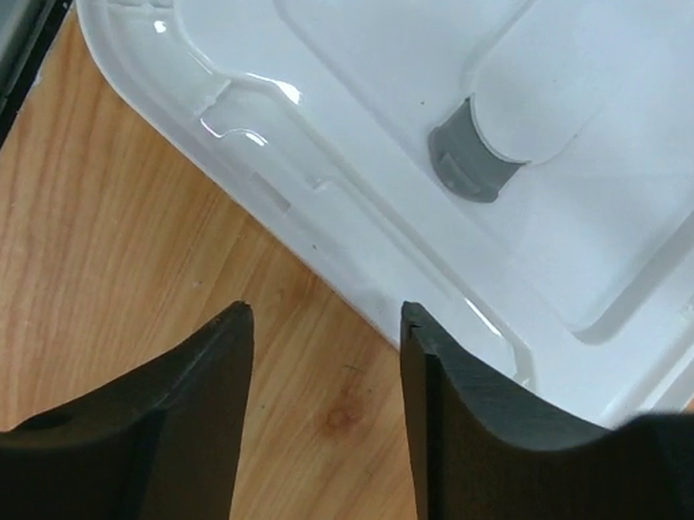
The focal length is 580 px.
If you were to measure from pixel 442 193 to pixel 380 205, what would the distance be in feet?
0.065

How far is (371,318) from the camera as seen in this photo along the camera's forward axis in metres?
0.168

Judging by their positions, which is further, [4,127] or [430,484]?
[4,127]

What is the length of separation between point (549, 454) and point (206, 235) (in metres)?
0.129

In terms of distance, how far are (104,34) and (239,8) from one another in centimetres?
3.3

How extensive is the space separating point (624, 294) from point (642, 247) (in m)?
0.017

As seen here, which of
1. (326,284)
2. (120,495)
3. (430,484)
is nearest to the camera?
(120,495)

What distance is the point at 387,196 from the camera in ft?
0.540

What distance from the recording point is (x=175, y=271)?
158 mm

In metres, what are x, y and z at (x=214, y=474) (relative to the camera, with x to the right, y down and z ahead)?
(-0.026, 0.042, 0.114)

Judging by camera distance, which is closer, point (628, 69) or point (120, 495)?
point (120, 495)

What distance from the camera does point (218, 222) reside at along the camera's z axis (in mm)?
159

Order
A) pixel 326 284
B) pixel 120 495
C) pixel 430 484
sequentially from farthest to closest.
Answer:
1. pixel 326 284
2. pixel 430 484
3. pixel 120 495

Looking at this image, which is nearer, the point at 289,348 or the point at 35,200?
the point at 35,200

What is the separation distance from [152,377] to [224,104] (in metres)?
0.079

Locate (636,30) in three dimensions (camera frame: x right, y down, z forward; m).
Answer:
(0.091, -0.072, 0.179)

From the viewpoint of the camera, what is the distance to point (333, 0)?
0.153 m

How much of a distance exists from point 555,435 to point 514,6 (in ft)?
0.458

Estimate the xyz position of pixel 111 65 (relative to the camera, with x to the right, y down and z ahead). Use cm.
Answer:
(-5.4, -4.5, 13.1)

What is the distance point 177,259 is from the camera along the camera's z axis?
6.21 inches

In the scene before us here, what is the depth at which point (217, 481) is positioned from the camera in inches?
4.56

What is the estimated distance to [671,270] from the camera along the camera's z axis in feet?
0.652

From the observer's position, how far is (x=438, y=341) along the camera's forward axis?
113mm
